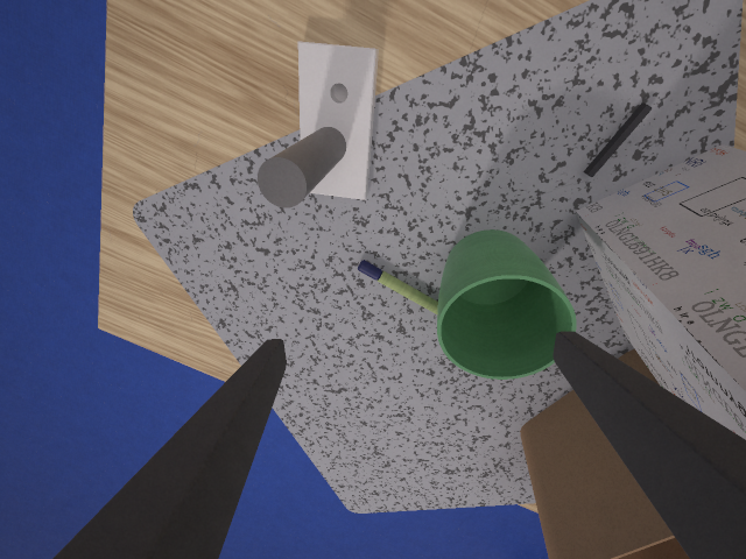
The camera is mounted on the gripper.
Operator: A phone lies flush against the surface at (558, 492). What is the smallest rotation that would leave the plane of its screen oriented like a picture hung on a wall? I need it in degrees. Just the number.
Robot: 0
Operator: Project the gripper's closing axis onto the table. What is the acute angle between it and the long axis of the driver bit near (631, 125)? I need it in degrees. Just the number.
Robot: 61
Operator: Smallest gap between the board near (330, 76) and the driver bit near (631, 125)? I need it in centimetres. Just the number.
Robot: 10
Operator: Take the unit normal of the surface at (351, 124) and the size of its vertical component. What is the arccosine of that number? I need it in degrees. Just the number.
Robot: 0
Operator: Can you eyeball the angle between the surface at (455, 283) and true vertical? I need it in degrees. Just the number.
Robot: 2
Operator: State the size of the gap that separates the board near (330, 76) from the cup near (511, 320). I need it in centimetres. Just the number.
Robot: 5
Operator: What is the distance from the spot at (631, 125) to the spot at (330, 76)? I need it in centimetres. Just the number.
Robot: 13
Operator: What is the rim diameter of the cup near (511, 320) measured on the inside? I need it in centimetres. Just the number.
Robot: 5
